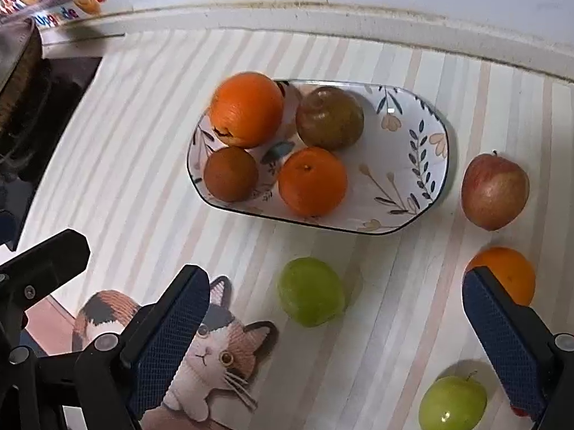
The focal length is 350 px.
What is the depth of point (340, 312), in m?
0.30
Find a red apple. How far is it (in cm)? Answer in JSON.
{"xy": [495, 191], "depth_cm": 26.0}
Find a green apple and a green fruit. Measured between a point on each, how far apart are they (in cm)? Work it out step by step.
Green apple: pixel (452, 407), depth ≈ 21.4 cm
Green fruit: pixel (311, 290), depth ≈ 26.9 cm
Gap in the image plane ≈ 13.9 cm
Depth gap = 26.9 - 21.4 = 5.5 cm
Straight-line distance = sqrt(gap in the image plane^2 + depth gap^2) = sqrt(13.9^2 + 5.5^2) = 14.9 cm
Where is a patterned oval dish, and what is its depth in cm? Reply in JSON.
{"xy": [422, 152], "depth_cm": 33.5}
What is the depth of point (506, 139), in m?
0.34
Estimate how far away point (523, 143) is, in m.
0.33
